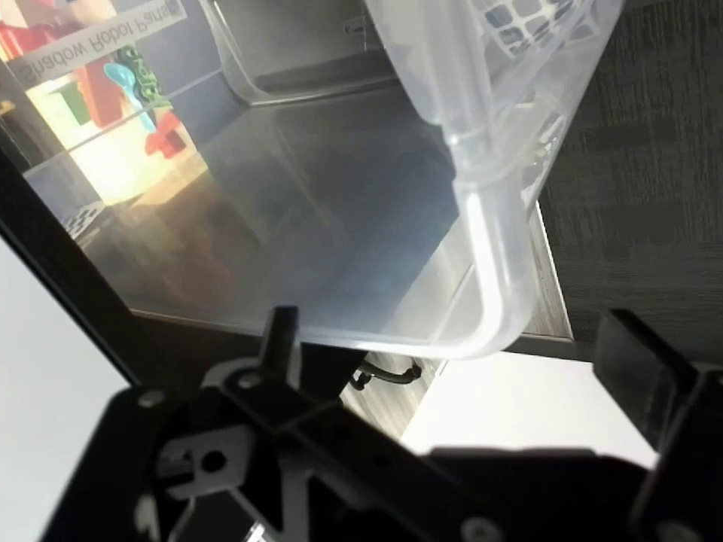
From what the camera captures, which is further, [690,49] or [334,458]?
[690,49]

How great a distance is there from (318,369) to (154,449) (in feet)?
0.659

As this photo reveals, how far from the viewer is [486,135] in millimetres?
159

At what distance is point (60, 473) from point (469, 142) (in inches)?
8.36

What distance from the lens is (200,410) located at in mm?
112

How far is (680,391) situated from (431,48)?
0.105 metres

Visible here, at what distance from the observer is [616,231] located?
1.555m

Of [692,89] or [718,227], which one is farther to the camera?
[718,227]

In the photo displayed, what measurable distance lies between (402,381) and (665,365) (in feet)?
8.192

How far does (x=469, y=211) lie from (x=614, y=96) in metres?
1.350

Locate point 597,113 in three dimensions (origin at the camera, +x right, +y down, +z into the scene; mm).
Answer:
(576, -386, 1370)

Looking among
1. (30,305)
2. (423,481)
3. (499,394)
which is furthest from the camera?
(499,394)

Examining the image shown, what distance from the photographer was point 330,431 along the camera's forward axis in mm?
92

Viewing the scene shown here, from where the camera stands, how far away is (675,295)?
1597mm

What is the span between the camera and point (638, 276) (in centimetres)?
161.6

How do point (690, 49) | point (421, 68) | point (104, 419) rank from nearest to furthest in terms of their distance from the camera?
1. point (104, 419)
2. point (421, 68)
3. point (690, 49)

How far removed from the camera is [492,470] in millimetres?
93

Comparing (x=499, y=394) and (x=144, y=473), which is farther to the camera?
(x=499, y=394)

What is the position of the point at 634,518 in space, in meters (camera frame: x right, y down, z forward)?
(0.037, 0.034, 0.077)

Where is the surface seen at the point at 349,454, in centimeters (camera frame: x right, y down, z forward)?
(-0.2, 2.9, 8.6)

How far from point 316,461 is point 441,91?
4.32 inches

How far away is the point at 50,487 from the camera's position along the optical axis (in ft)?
0.753

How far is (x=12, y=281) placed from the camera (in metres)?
0.199
